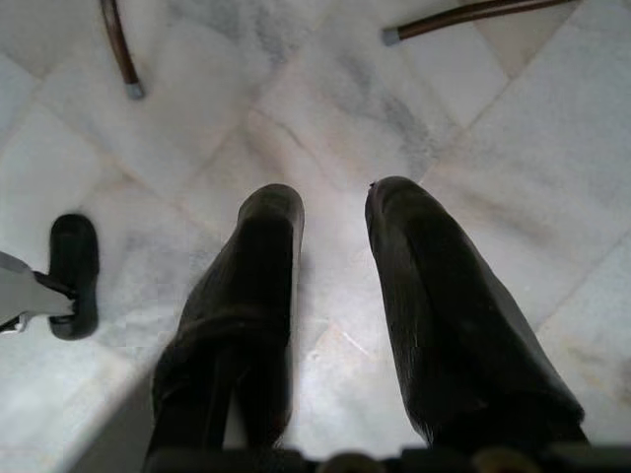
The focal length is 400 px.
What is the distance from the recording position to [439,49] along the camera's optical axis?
0.66 m

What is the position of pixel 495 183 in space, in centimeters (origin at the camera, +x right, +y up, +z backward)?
(31.1, 8.1, -67.7)

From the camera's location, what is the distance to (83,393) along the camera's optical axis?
0.64 meters

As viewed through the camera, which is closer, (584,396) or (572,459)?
(572,459)

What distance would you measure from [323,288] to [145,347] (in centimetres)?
30.7

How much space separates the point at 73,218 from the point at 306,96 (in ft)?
1.37

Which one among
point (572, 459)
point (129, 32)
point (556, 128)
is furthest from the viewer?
point (556, 128)

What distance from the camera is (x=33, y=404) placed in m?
0.64

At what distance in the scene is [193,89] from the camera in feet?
2.09

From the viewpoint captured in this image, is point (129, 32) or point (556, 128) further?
point (556, 128)

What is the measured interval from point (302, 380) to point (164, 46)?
0.59 meters

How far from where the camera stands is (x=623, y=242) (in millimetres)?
695

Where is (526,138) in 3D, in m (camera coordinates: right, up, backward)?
(0.367, 0.159, -0.679)

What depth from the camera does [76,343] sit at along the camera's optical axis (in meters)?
0.64

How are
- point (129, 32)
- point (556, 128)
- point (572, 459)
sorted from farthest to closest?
point (556, 128)
point (129, 32)
point (572, 459)

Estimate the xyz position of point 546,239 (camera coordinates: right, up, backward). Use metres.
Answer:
(0.405, -0.016, -0.686)

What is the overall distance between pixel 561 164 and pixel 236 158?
559 millimetres

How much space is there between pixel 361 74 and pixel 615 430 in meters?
0.77

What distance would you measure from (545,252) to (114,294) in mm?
731

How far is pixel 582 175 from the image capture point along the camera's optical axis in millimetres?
686

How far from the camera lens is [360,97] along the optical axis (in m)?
0.66

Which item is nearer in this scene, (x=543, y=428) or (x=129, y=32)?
(x=543, y=428)

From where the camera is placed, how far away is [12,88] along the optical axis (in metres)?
0.61
